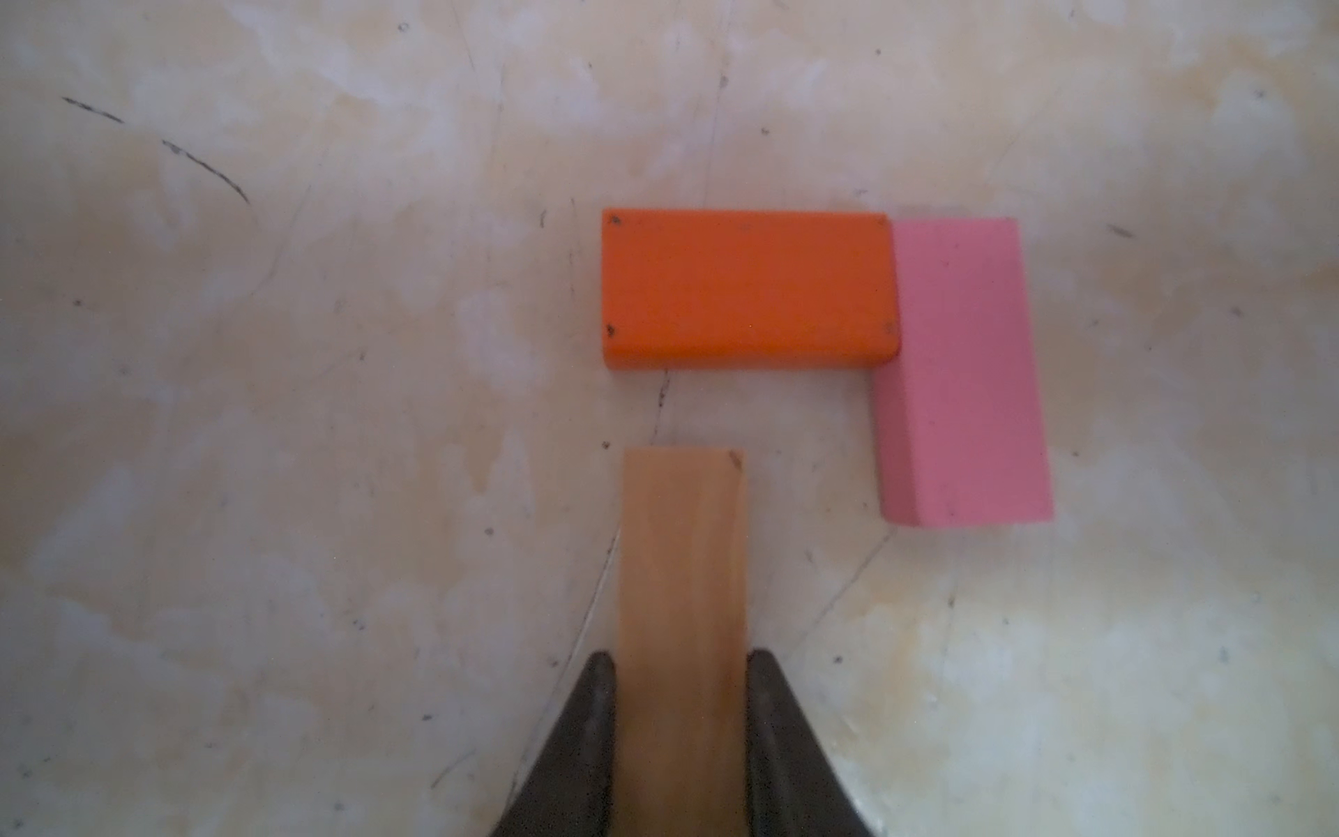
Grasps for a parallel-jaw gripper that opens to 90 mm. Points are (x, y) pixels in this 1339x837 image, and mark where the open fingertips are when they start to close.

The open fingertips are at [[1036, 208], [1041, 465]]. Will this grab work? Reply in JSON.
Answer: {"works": false, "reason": "slips"}

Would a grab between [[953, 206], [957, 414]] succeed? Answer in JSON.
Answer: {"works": false, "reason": "finger_hits_object"}

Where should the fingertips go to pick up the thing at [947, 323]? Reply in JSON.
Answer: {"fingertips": [[799, 194], [808, 423]]}

